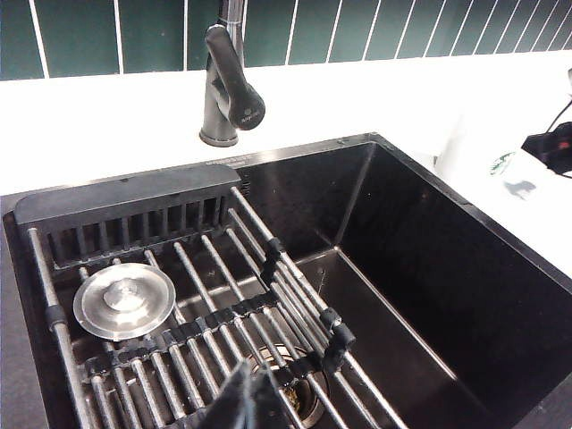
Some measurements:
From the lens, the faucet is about 41.3 cm away.
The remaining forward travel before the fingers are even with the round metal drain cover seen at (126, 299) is 21.8 cm.
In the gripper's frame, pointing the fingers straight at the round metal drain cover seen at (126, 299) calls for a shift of 14.3 cm left and 16.5 cm down.
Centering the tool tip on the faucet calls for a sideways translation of 5.5 cm left.
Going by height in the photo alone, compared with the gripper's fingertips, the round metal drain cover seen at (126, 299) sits higher.
